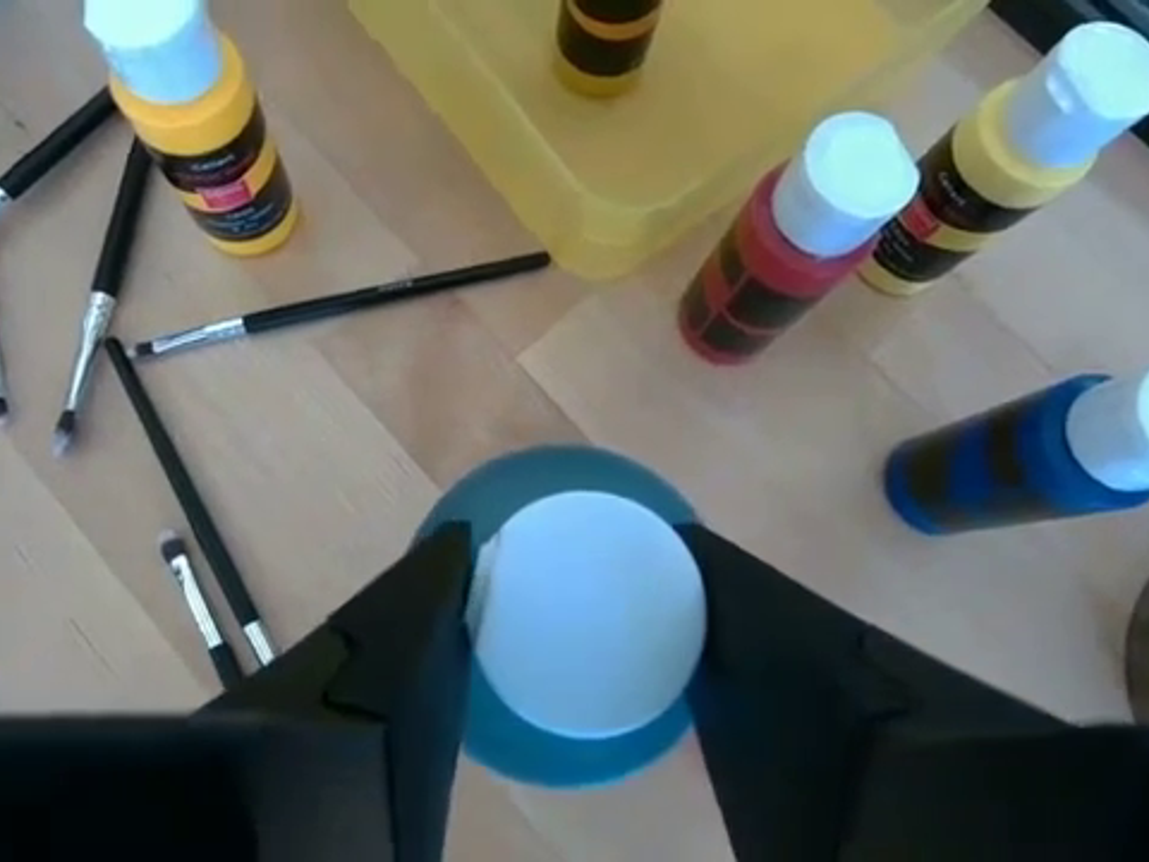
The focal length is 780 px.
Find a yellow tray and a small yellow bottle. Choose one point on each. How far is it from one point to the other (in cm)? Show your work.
Yellow tray: pixel (613, 171), depth ≈ 28.1 cm
Small yellow bottle: pixel (183, 92), depth ≈ 18.8 cm
Difference across the image ≈ 11.8 cm
Depth difference = 28.1 - 18.8 = 9.3 cm
Straight-line distance = √(difference across the image² + depth difference²) = √(11.8² + 9.3²) = 15.0 cm
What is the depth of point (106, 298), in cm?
25.5
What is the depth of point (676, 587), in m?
0.087
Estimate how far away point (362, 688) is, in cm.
6.3
